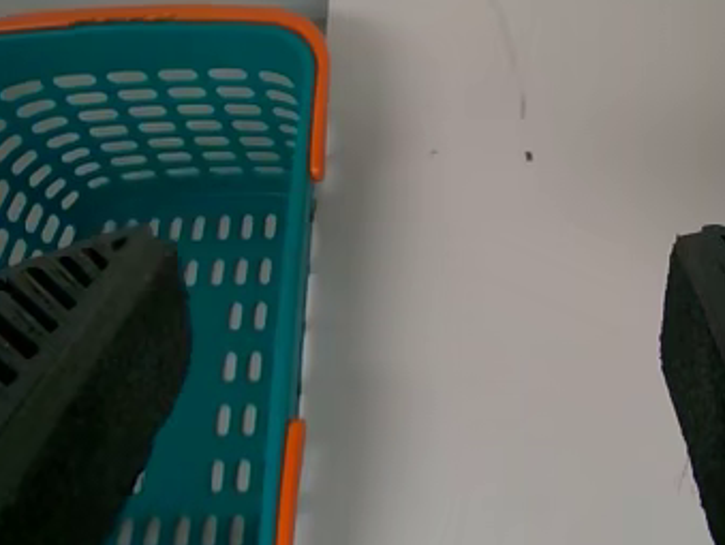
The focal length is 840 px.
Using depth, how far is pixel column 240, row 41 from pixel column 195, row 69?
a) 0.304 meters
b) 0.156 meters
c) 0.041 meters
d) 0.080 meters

c) 0.041 meters

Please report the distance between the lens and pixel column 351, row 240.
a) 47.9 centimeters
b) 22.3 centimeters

a) 47.9 centimeters

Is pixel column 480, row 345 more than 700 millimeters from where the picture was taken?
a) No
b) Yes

a) No

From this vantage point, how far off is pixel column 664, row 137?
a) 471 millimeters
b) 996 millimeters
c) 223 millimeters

a) 471 millimeters

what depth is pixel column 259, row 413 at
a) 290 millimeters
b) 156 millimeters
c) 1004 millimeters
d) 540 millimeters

d) 540 millimeters

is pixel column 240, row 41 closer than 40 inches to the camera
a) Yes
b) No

a) Yes

